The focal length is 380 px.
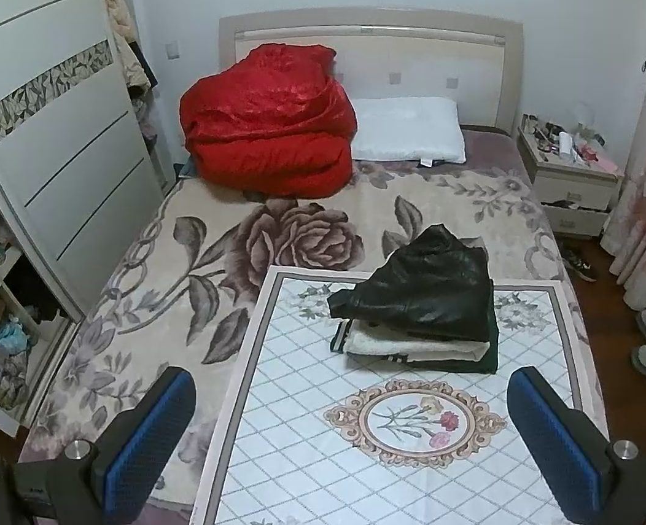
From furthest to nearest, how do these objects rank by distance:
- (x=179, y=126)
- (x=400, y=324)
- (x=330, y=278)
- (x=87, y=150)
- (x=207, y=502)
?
(x=179, y=126) > (x=87, y=150) > (x=330, y=278) > (x=400, y=324) > (x=207, y=502)

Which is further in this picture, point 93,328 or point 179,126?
point 179,126

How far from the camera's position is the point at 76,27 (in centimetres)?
107.7

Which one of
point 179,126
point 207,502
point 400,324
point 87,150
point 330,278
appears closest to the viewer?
point 207,502

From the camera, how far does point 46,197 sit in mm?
1138

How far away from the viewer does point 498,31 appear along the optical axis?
126.8 centimetres

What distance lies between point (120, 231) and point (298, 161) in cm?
96.6

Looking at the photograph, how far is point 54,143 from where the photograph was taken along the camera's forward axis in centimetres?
113.7

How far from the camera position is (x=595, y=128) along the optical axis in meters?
1.475

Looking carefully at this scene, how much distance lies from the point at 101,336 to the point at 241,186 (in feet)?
2.230

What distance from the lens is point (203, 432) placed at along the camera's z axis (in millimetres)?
696

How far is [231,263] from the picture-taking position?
41.52 inches

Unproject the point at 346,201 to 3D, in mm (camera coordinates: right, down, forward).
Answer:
(76, -202, 1238)

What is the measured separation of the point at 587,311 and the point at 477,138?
0.935 meters

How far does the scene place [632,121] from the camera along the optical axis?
1380 millimetres

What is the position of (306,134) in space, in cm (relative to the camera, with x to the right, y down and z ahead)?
(-5.7, -41.8, 118.6)

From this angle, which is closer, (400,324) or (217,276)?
(400,324)

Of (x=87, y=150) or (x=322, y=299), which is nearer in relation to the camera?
(x=322, y=299)

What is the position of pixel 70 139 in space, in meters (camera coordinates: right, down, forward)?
(-1.028, -0.487, 1.210)

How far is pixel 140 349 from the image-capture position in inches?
33.48

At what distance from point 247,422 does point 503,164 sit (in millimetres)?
1354

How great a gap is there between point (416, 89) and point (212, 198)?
996 millimetres

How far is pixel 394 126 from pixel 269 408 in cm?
117.9
